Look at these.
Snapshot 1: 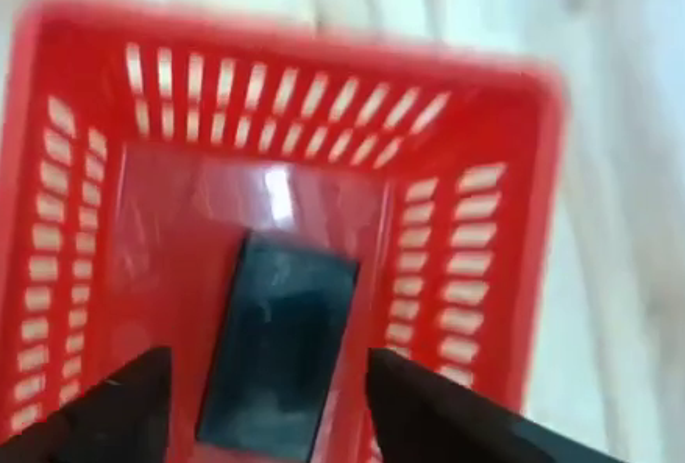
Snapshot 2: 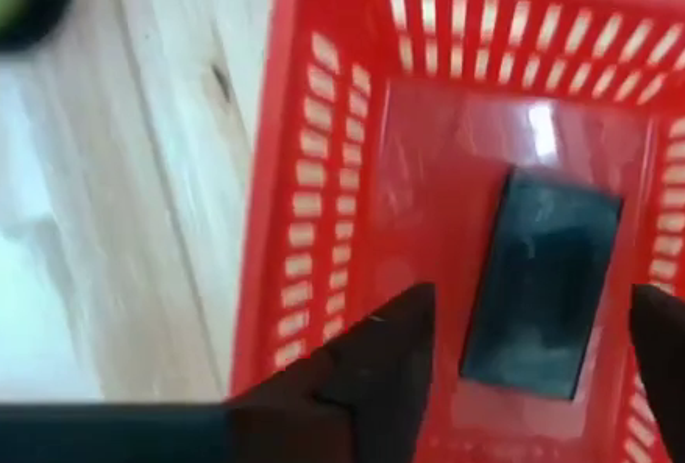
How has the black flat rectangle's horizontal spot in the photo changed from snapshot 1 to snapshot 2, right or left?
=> right
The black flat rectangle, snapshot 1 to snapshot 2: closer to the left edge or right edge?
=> right edge
